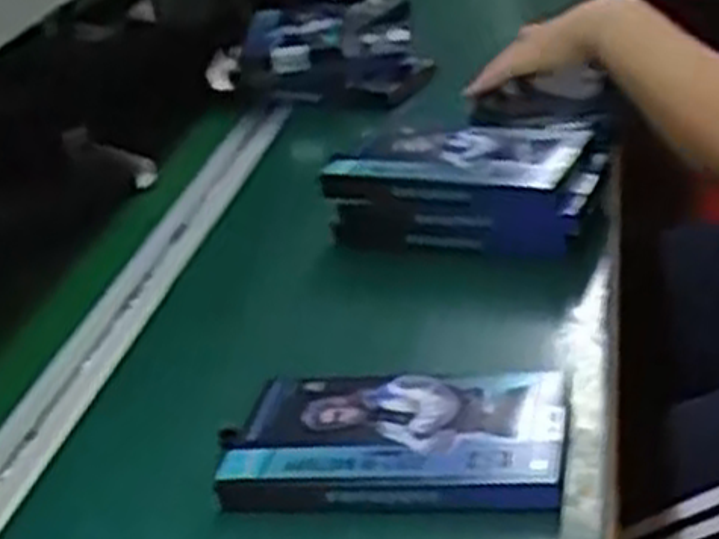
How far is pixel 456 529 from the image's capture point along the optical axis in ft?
1.78

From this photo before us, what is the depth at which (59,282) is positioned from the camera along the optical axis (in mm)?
947

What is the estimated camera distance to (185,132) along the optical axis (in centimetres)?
111.0

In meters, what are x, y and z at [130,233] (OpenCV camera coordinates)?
(-0.185, -0.028, 0.988)

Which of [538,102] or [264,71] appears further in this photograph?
[264,71]

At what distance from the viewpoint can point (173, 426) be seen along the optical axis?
65.5 cm

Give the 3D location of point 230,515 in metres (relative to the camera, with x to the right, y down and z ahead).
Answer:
(-0.061, 0.118, 0.565)

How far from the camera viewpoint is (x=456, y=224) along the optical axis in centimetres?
77.8

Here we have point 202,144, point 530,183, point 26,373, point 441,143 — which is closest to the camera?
point 530,183

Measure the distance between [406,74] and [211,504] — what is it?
24.96 inches

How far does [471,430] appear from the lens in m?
0.57

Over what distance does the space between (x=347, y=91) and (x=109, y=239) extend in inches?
10.46

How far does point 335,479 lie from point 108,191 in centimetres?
47.9

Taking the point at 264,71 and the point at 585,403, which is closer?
the point at 585,403

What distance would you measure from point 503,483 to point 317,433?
0.10 metres

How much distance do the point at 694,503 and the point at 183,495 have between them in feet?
1.58

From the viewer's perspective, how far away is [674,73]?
0.86 meters

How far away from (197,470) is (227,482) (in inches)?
1.01

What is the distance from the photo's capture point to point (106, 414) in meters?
0.66

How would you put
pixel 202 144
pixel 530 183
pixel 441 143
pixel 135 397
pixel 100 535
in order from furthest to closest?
pixel 202 144
pixel 441 143
pixel 530 183
pixel 135 397
pixel 100 535

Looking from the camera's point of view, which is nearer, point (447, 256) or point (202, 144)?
point (447, 256)

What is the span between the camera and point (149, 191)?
3.247ft

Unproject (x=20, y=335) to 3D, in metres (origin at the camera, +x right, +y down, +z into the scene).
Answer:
(-0.263, 0.052, 0.944)
